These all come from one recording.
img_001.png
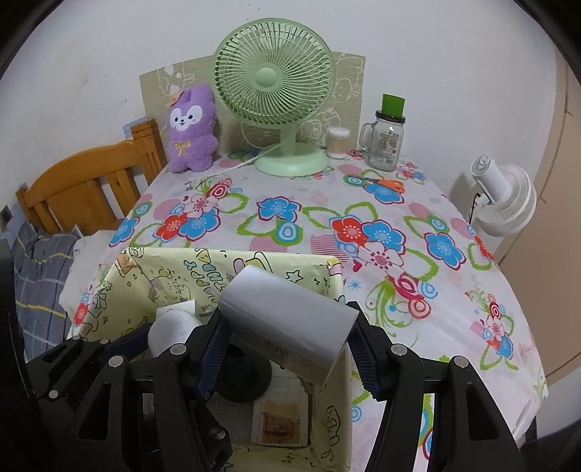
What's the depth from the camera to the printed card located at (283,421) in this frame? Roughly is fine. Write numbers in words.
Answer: thirteen centimetres
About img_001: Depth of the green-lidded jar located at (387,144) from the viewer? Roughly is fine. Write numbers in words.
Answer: forty-four centimetres
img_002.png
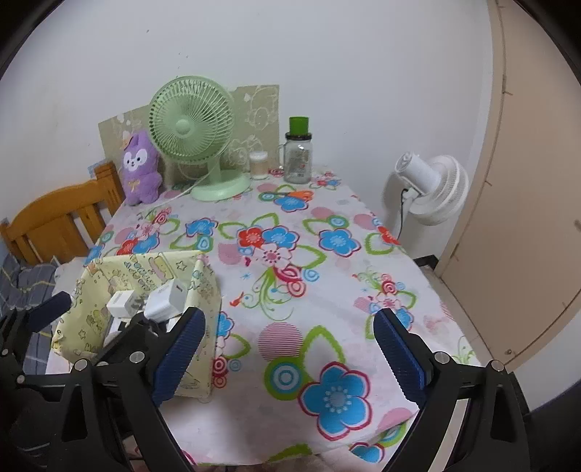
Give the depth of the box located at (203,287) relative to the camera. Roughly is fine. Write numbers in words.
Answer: twenty-four centimetres
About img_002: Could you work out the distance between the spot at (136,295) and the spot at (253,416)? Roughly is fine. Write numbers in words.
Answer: twenty-four centimetres
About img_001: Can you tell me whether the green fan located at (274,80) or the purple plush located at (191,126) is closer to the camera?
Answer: the green fan
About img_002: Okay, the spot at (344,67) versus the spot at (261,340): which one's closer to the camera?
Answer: the spot at (261,340)
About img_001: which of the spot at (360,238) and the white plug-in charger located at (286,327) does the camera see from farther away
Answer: the spot at (360,238)
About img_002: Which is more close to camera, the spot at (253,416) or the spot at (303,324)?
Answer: the spot at (253,416)
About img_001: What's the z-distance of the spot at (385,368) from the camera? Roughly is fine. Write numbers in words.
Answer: seven centimetres
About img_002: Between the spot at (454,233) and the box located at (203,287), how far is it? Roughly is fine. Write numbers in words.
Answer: one hundred thirty-nine centimetres
